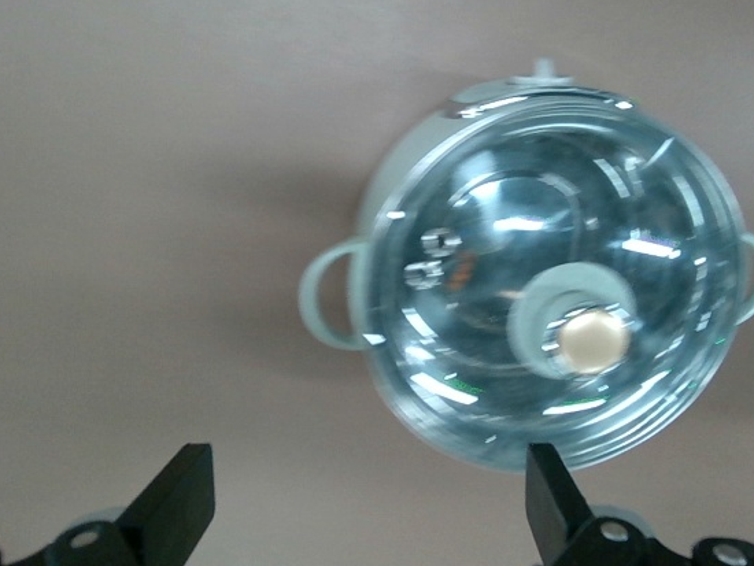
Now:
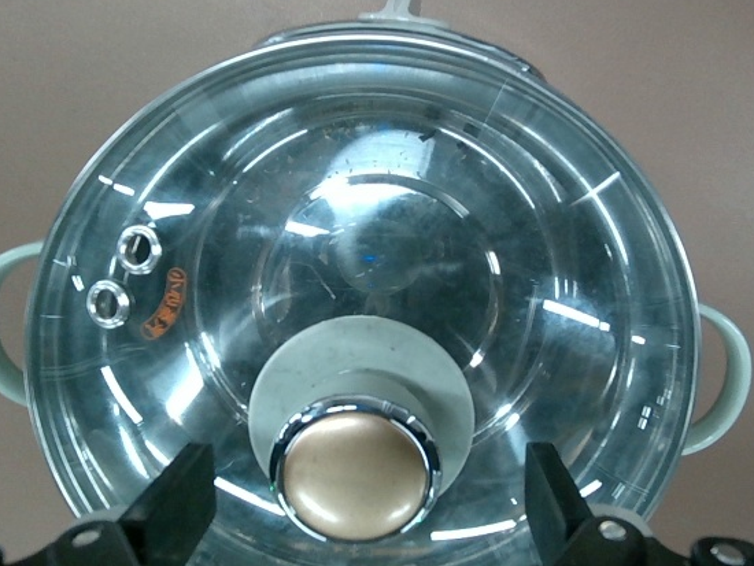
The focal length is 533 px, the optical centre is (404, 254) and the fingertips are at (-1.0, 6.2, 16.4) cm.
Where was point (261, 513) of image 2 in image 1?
[511, 397]
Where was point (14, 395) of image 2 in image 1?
[348, 346]
